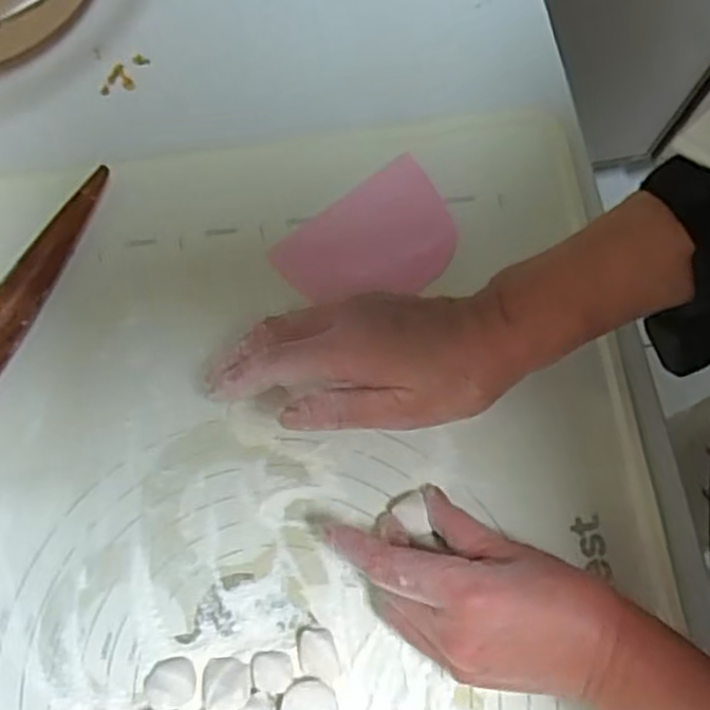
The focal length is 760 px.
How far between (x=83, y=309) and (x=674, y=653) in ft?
1.169

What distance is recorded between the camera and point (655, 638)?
33.5 centimetres

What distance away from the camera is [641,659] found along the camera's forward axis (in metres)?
0.330

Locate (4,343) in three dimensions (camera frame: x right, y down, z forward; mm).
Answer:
(-197, -6, 424)

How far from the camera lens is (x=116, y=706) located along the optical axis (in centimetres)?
39.4

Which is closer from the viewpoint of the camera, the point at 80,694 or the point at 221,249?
the point at 80,694

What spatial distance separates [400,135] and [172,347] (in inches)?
7.73

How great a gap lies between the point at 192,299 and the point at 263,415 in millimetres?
87

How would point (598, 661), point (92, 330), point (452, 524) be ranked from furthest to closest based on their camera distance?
point (92, 330) → point (452, 524) → point (598, 661)

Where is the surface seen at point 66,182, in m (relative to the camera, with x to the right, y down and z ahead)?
(-0.177, -0.106, 0.465)

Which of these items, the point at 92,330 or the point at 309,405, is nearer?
the point at 309,405

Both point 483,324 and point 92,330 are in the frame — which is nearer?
point 483,324

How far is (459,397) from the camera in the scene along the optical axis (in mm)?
354

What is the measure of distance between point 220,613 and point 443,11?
1.360 ft

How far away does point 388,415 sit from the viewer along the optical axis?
13.80 inches

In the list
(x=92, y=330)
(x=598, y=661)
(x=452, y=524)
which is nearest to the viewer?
(x=598, y=661)

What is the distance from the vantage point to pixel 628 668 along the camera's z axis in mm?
330

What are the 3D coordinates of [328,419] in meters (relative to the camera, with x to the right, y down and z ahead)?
(-0.013, 0.030, 0.351)

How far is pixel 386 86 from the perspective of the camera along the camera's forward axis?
51.4 cm

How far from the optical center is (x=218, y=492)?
426 millimetres

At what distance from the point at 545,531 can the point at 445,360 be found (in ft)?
0.452

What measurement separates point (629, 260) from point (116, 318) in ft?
0.935

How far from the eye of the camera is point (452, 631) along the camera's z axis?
1.103 feet
